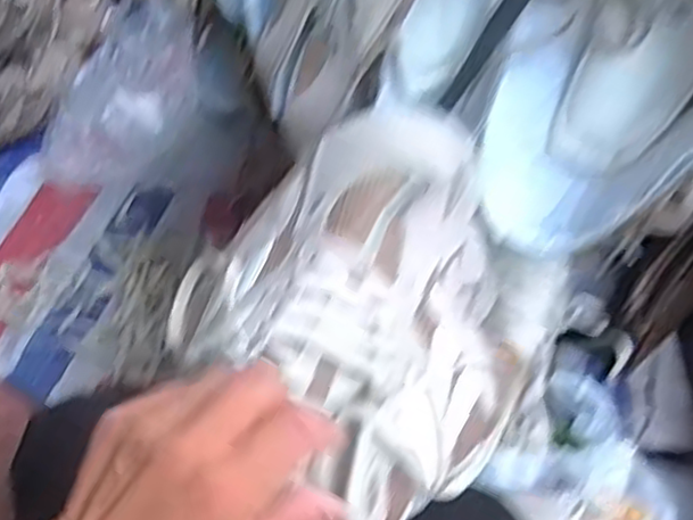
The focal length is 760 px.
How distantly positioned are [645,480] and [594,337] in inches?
6.80

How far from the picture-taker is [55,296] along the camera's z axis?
0.986m

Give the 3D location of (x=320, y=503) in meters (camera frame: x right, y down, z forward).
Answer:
(-0.011, 0.096, 0.291)

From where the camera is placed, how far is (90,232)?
1054 millimetres

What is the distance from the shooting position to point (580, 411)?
0.954m

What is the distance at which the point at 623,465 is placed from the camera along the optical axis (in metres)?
0.888

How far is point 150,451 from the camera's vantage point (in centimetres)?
26.5

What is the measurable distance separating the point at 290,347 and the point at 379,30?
0.252 m

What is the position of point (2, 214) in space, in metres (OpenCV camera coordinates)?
(-0.500, -0.066, 1.054)

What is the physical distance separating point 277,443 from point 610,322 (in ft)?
2.574

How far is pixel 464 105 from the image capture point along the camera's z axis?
64.7cm

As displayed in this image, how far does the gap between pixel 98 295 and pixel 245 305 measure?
0.670 m

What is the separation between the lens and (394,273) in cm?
44.0

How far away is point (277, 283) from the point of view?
398 millimetres

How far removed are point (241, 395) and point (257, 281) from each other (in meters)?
0.135

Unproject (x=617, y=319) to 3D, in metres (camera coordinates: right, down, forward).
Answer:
(0.314, 0.079, 0.985)

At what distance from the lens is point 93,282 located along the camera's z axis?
1.012 metres
